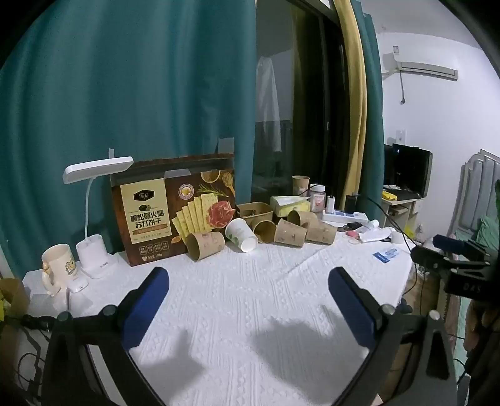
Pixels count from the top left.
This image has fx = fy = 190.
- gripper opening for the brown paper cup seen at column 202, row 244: 6cm
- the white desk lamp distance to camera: 38cm
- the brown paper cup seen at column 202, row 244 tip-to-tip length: 10cm
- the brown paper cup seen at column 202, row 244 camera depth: 46cm
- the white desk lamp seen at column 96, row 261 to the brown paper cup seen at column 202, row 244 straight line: 31cm
